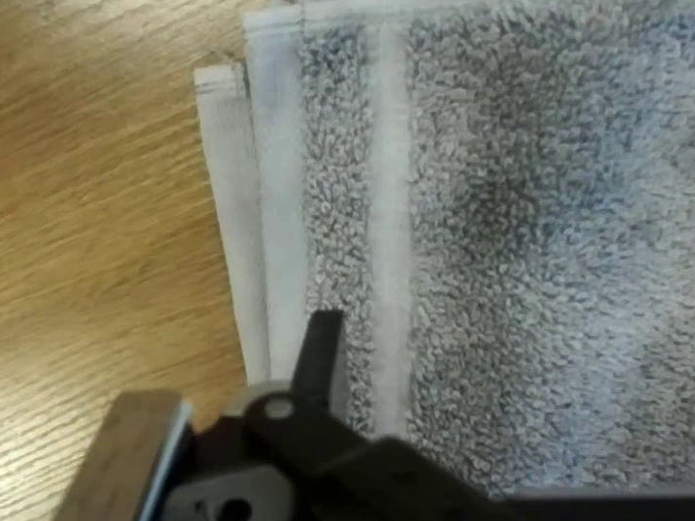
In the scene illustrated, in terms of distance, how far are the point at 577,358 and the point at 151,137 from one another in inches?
5.12

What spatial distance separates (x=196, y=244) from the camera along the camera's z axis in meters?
0.202

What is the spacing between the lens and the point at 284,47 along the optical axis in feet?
0.593

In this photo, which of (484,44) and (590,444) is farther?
(590,444)

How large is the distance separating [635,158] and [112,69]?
0.137 meters

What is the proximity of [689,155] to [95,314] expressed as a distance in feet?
0.550

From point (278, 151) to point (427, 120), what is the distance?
0.130 feet

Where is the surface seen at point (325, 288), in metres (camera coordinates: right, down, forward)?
(-0.006, 0.007, 0.195)

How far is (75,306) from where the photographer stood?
210 millimetres

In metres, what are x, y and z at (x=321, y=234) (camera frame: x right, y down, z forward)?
(-0.007, -0.007, 0.191)

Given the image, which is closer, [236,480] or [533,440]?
[236,480]

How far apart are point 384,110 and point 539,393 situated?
0.089m

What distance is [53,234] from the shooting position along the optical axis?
206 millimetres

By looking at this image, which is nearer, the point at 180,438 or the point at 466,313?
the point at 180,438

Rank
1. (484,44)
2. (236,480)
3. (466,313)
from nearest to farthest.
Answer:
(236,480) < (484,44) < (466,313)

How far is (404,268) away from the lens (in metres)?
0.190

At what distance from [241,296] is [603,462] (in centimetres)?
11.3

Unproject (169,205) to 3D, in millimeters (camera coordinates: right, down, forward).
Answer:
(-48, -15, 200)

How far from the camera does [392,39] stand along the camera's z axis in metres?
0.175

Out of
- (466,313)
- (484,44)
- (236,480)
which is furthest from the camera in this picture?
(466,313)

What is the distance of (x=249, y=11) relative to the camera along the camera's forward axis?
184 millimetres

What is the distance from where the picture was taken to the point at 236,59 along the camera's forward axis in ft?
0.617

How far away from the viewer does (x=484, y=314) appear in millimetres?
192
